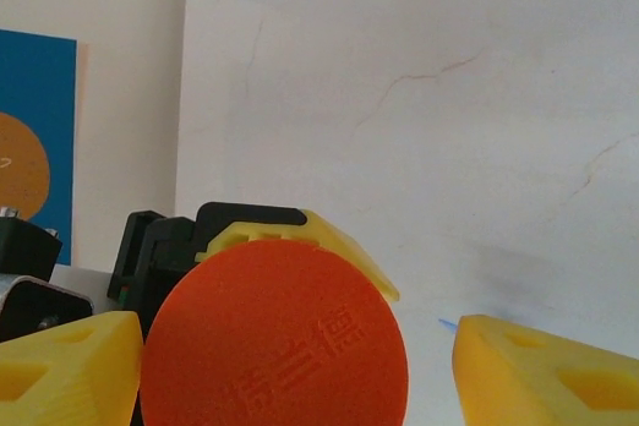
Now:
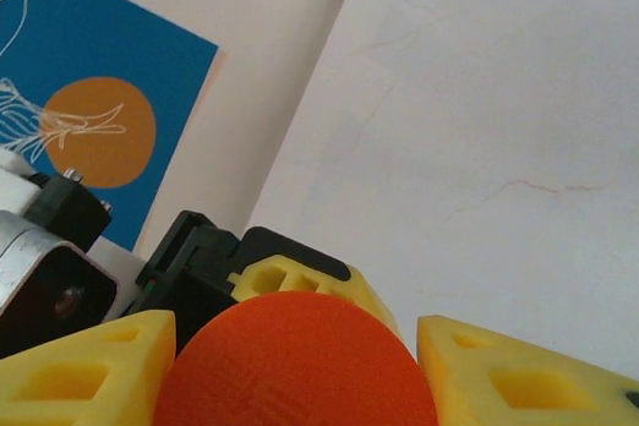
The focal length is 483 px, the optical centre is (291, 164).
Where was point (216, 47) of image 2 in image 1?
[73, 41]
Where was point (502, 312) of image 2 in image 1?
[425, 204]
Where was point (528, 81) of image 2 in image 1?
out of view
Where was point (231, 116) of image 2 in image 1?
[119, 107]
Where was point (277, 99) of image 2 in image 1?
[159, 74]
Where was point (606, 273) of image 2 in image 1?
[499, 136]
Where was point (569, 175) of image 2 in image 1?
[443, 56]
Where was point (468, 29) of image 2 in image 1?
out of view
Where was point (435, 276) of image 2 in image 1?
[358, 193]
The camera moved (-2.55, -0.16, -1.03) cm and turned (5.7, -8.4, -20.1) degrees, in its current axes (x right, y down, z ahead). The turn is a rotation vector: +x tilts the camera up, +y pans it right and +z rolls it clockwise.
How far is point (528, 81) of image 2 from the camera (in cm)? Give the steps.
Match in image 1: out of view, so can't triangulate
Depth ≈ 39.6 cm
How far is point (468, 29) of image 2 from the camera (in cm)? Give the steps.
Match in image 1: out of view, so can't triangulate
Depth ≈ 47.8 cm
